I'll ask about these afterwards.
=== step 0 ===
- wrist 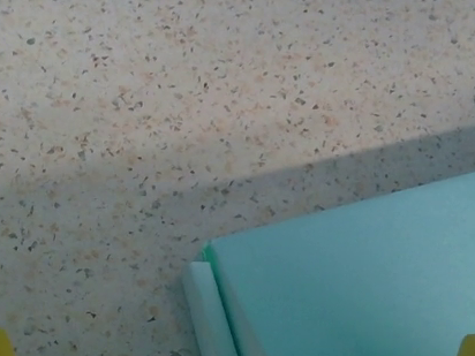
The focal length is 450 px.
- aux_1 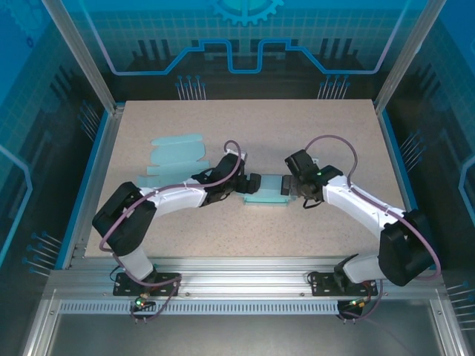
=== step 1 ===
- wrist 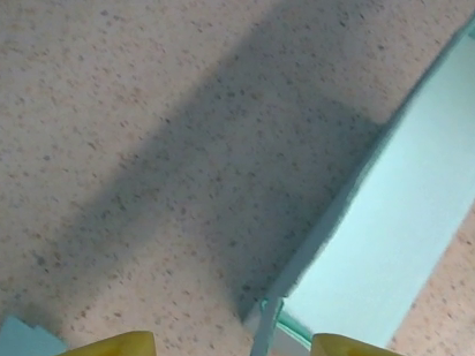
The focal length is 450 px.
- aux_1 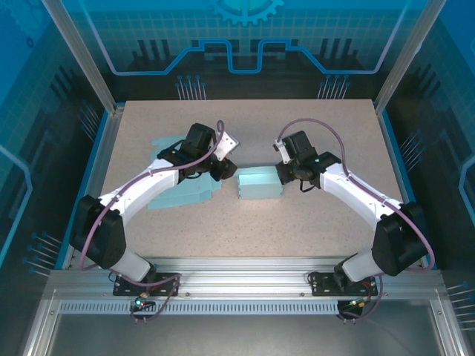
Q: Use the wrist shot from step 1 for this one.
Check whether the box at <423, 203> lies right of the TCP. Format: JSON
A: {"result": true}
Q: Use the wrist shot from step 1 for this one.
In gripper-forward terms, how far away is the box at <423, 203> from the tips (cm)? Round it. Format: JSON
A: {"result_cm": 8}
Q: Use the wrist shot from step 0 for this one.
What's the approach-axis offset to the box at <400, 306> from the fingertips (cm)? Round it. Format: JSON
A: {"result_cm": 3}
